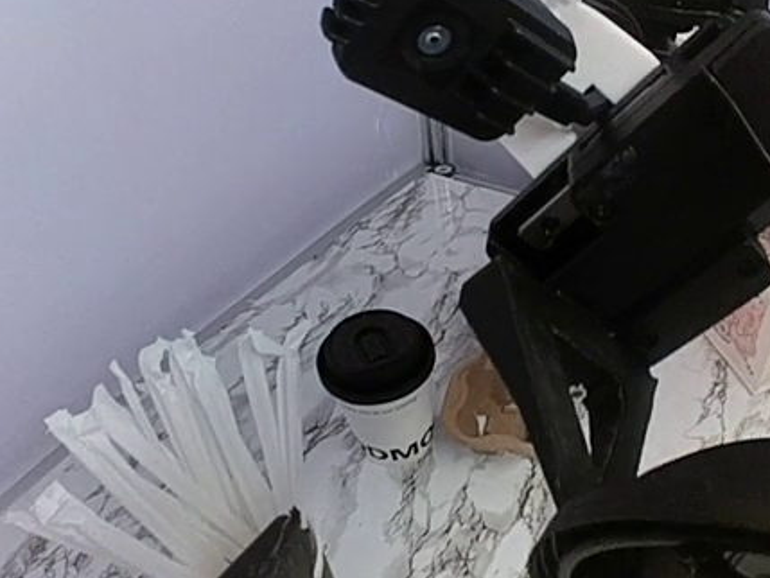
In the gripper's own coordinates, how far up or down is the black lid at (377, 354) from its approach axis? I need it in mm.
It's 174 millimeters down in the gripper's frame.
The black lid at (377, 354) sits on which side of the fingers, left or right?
left
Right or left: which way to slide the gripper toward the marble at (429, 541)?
Left, I think.
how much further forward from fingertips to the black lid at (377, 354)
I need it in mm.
Roughly 293 millimeters ahead of the tips.
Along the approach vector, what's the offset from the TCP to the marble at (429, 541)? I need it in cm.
22.3 centimeters forward.
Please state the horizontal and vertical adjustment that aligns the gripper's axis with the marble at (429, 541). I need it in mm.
You'd move 33 millimeters left and 304 millimeters down.
